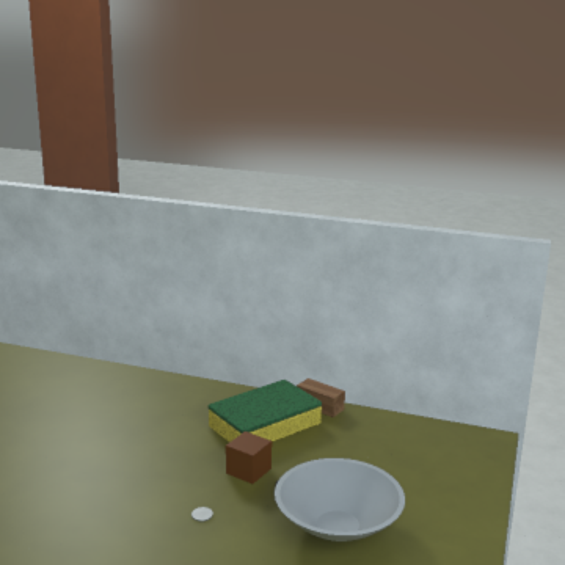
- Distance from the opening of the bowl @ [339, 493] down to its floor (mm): 34
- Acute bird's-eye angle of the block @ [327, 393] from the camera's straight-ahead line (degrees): 53
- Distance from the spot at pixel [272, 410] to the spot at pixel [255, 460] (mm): 101
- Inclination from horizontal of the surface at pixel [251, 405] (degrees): 0
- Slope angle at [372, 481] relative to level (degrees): 48
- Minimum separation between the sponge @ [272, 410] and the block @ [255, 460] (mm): 11
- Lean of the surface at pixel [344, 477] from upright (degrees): 45
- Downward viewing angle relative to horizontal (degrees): 20
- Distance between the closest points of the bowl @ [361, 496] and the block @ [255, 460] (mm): 45
